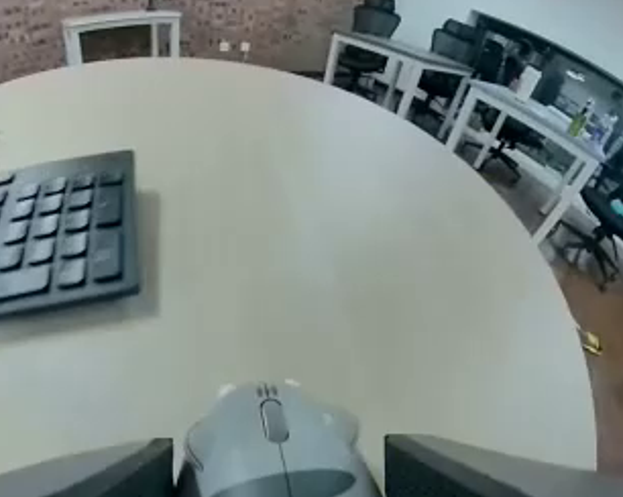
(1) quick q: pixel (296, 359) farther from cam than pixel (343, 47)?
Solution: no
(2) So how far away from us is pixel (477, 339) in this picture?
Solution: 8 inches or so.
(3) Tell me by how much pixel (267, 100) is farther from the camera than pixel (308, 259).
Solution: Pixel (267, 100) sits 9 inches further back.
